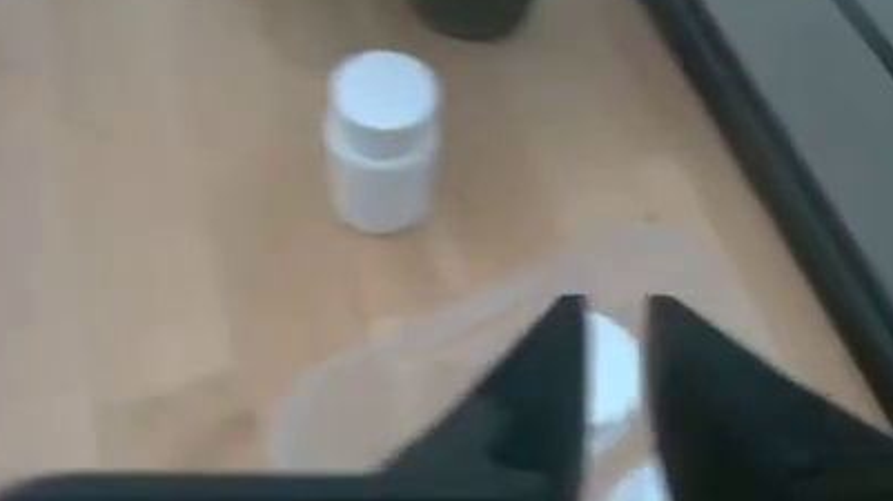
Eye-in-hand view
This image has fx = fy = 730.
What's the range from the camera to the white bottle at (x=379, y=123)? (in inches) Answer in JSON.
=> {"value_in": 10}
Please check if the white bottle at (x=379, y=123)'s width goes beyond 3 inches. Answer in JSON.
=> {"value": false}
